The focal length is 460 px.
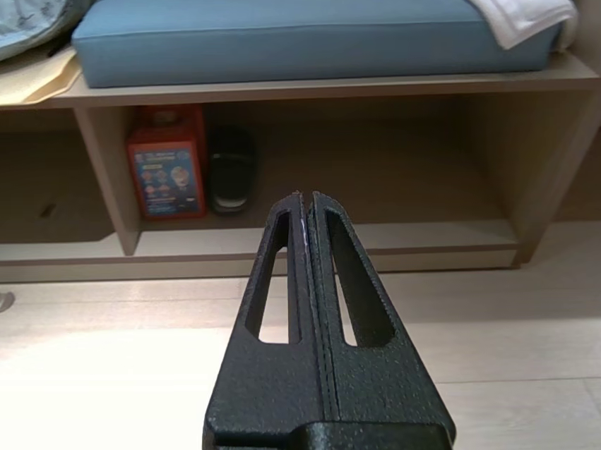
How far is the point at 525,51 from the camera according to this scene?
0.70 meters

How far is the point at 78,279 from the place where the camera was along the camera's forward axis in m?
0.94

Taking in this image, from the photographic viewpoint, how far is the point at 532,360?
84.6 cm

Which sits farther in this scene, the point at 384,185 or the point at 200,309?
the point at 384,185

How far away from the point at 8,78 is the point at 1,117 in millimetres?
598

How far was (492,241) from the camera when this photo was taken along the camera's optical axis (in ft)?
3.13

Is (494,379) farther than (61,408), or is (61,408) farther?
(494,379)

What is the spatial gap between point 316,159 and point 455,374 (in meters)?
0.58

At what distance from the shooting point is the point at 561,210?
1120 mm

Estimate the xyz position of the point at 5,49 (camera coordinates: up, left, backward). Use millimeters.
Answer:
(282, 471, -698)

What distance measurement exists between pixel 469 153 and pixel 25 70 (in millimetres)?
967

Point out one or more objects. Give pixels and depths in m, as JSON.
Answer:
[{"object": "pale floor", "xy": [24, 363], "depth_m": 0.810}]

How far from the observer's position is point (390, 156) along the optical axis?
3.780 feet

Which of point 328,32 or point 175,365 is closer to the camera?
point 328,32

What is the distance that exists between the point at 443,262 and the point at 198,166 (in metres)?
0.54

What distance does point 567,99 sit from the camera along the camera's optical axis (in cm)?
79.2

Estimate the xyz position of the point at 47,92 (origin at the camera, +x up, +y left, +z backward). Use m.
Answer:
(0.198, 0.377, -0.660)

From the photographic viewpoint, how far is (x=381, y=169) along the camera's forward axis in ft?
3.66
